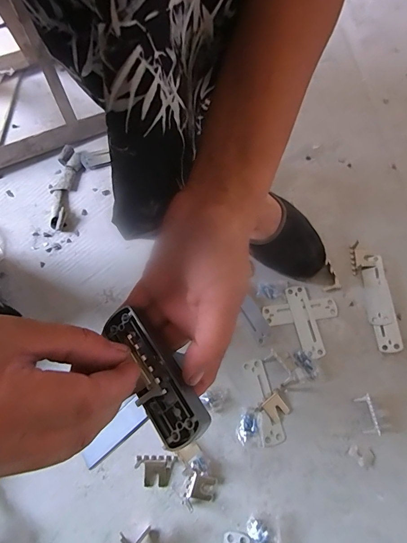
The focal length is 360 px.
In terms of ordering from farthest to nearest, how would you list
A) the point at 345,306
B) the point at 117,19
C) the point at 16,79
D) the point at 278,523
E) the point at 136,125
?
the point at 16,79, the point at 345,306, the point at 278,523, the point at 136,125, the point at 117,19

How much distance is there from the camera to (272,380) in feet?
1.435

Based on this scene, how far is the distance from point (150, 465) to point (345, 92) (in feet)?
2.108

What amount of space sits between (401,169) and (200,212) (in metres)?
0.473

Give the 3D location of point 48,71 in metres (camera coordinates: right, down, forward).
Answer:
(-0.238, -0.306, 0.552)

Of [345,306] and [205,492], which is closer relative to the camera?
[205,492]

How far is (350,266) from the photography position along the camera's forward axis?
0.492 m

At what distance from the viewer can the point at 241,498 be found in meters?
0.387

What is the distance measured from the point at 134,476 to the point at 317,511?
19.9 centimetres

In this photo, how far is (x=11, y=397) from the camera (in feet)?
0.512

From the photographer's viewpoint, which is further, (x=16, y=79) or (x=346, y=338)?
(x=16, y=79)

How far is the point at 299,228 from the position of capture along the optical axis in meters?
0.487

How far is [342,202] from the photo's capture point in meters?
0.537

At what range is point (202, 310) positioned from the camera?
0.210m

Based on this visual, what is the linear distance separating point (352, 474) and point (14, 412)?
0.376 m

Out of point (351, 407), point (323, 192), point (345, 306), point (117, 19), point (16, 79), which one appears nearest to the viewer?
point (117, 19)

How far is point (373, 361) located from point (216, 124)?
13.95 inches

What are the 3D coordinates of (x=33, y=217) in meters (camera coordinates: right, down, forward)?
(-0.258, -0.082, 0.548)

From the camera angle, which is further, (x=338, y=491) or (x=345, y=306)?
(x=345, y=306)

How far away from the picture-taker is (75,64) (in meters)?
0.242

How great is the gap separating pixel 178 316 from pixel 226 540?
27.7 cm

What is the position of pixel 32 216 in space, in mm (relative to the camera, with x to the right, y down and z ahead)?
(-260, -84, 550)

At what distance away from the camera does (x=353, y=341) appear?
1.478 ft
